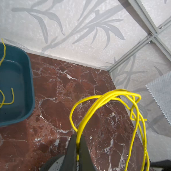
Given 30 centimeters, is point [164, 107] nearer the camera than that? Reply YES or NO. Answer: NO
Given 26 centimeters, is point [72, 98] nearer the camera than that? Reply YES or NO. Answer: NO
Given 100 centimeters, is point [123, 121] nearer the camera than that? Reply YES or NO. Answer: YES
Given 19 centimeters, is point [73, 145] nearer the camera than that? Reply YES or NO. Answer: YES
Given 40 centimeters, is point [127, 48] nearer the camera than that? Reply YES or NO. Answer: NO
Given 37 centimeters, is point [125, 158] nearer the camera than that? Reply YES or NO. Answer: NO
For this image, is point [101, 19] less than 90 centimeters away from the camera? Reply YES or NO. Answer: YES
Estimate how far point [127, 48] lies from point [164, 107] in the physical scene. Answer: 44 centimeters
